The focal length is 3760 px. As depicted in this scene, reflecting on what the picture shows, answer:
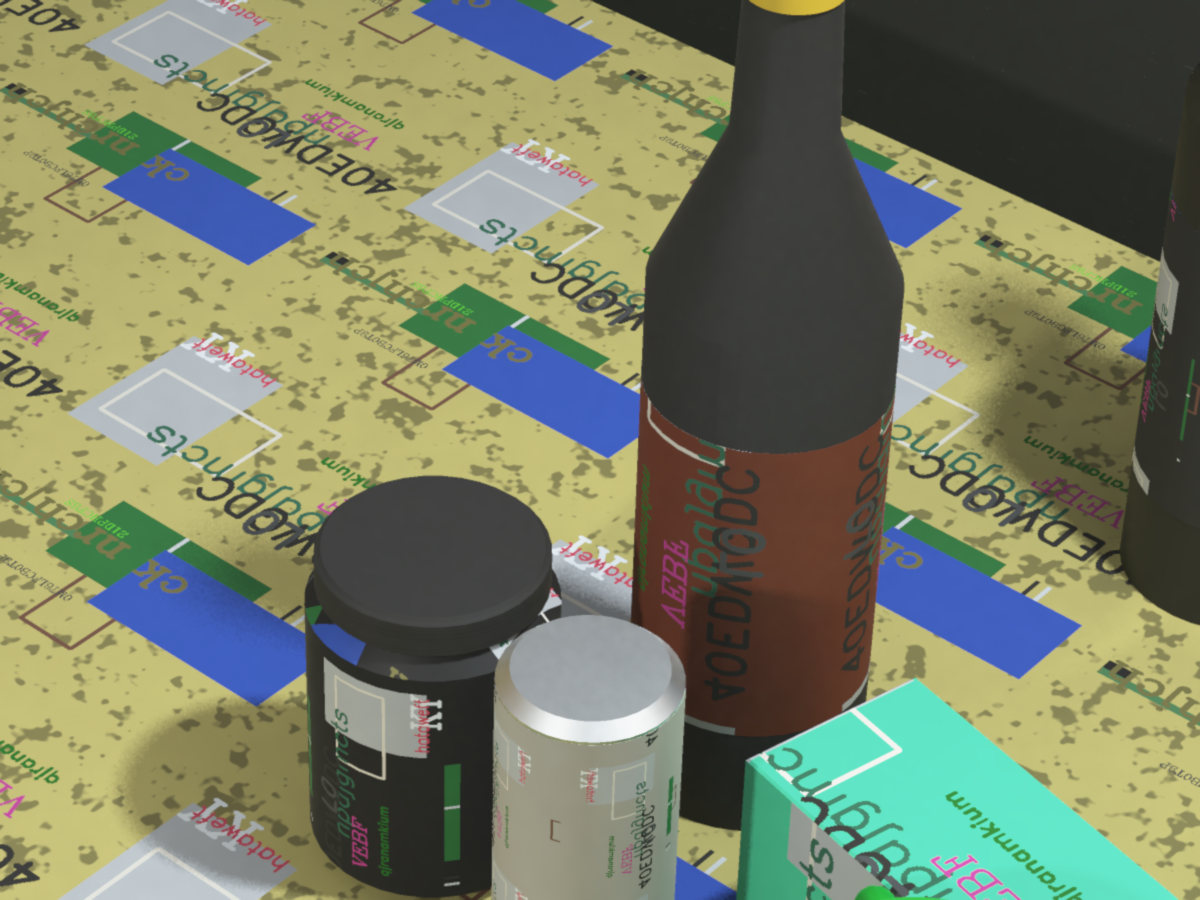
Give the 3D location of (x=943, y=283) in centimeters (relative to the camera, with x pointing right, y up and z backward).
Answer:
(13.0, 6.3, -142.4)

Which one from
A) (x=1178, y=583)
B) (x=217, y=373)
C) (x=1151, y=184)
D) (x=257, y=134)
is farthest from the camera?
(x=1151, y=184)

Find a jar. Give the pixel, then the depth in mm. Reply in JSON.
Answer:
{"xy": [415, 675], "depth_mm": 1093}

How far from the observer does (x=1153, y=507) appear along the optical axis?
4.126ft

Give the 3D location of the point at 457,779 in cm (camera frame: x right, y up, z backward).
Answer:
(-4.2, -9.8, -111.8)

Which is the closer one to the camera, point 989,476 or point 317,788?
point 317,788

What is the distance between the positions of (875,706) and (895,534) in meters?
0.201

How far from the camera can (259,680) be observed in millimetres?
1233

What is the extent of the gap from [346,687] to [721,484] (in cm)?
12.6

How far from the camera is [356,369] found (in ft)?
4.496

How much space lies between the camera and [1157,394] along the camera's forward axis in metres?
1.237

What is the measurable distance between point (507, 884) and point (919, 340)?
39.3cm

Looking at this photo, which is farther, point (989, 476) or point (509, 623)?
point (989, 476)

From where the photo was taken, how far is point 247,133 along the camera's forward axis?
1493 millimetres

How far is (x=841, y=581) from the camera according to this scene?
1131mm

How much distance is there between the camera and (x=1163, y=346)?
1226 millimetres

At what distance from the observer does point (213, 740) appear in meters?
1.209

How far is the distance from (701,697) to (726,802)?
0.042 m
